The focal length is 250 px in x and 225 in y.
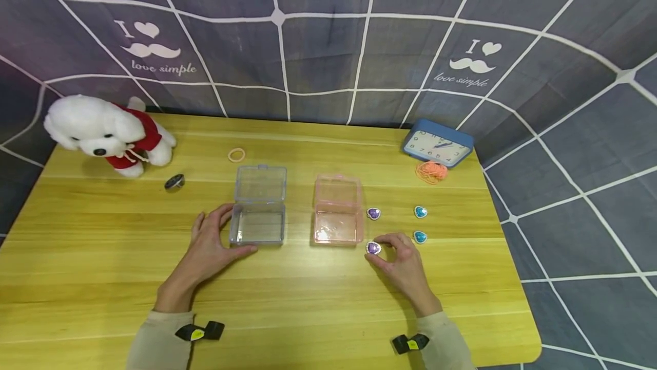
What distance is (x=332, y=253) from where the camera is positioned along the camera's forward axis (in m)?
0.505

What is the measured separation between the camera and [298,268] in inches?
18.91

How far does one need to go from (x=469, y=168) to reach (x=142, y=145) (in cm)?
75.6

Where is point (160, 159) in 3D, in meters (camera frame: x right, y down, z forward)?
(-0.356, -0.060, 0.508)

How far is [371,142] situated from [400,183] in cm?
14.2

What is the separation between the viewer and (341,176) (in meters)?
0.573

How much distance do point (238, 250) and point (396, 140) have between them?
48.7 cm

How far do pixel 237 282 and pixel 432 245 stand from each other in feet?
1.323

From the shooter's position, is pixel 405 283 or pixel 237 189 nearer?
pixel 405 283

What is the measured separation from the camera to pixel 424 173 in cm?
61.6

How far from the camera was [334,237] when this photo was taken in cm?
51.8

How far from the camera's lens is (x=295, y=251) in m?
0.495

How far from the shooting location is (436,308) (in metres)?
0.428

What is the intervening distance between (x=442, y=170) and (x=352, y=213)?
0.261 m

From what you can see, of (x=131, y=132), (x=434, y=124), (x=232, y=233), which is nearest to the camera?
(x=131, y=132)

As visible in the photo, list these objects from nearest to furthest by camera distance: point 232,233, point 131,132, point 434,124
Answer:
point 131,132, point 232,233, point 434,124

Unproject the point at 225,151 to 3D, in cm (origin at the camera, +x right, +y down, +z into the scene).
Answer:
(-24.8, -8.7, 56.8)

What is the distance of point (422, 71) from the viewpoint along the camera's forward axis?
21.26 inches

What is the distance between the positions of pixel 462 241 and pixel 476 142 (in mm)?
317

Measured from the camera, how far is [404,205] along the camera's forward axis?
58.0 centimetres

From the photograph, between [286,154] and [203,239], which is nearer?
[203,239]

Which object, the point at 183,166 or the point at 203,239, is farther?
the point at 183,166

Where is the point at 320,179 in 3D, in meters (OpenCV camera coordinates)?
(-0.029, -0.016, 0.560)
